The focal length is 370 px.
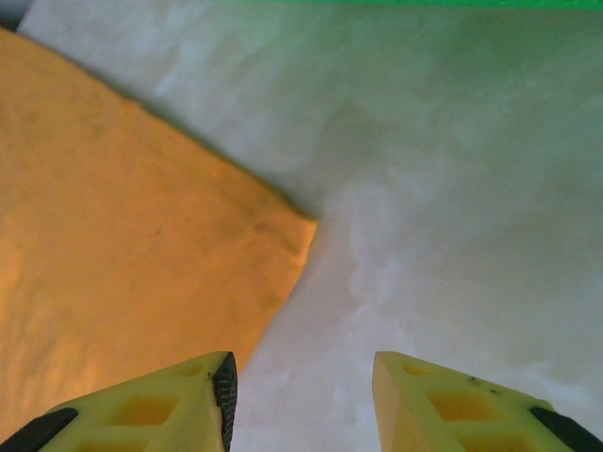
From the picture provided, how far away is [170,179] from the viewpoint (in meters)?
0.183

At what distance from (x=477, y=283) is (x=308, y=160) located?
0.076 metres

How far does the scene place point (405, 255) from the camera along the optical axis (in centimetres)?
13.1

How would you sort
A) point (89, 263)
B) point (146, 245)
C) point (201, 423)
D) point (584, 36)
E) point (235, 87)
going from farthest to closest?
point (89, 263) > point (146, 245) > point (235, 87) > point (584, 36) > point (201, 423)

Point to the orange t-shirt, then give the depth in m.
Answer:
[122, 234], 0.205 m

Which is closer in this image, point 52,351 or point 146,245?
point 146,245

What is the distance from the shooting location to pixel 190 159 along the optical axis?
17.5 cm

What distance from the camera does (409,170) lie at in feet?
0.425

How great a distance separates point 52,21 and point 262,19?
16.7cm

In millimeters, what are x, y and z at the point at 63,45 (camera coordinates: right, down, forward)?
(-149, -115, 229)

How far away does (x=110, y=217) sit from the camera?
210 millimetres

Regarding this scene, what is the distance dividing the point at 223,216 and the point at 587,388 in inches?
5.61

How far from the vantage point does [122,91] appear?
20.3 cm

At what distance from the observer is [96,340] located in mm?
222

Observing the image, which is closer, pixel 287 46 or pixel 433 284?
pixel 433 284

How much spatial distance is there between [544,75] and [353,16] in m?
0.069

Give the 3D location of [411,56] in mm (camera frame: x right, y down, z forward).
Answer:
(38, -60, 128)

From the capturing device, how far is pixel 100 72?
211mm
